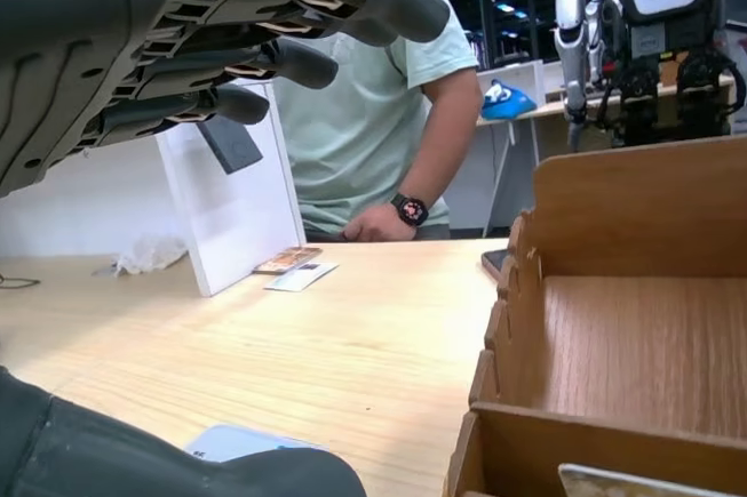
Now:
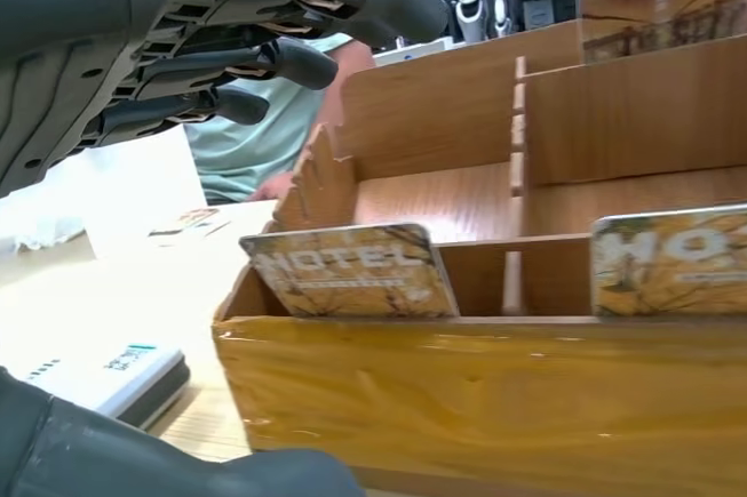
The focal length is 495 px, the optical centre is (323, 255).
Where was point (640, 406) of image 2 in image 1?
out of view
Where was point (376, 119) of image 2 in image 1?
[576, 212]
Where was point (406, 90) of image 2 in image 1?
[620, 184]
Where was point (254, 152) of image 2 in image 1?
[350, 183]
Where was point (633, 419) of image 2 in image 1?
out of view
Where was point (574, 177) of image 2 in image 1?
out of view
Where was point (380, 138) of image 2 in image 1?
[577, 233]
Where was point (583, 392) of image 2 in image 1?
out of view
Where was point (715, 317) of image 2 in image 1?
out of view
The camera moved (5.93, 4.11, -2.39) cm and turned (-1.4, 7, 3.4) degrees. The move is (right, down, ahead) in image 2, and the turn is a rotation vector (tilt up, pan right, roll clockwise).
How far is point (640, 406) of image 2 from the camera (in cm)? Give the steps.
In image 1: out of view, so can't triangulate
Estimated depth ≈ 11.9 cm
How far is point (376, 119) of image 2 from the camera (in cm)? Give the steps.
In image 1: (576, 212)
Lens distortion: small
Without the rotation = (576, 212) rotated by (1.4, -7, -3.4) degrees = (501, 190)
Shift in x = 501 - 376 = 125 px
Pixels from centre = 501 - 323 = 178 px
Depth = (focal length * move right - pixels from centre * move ahead) / shift = (495 * 5.93 - 178 * (-2.39)) / 125 = (2935.35 - (-425.42)) / 125 = 3360.77 / 125 = 26.9 cm
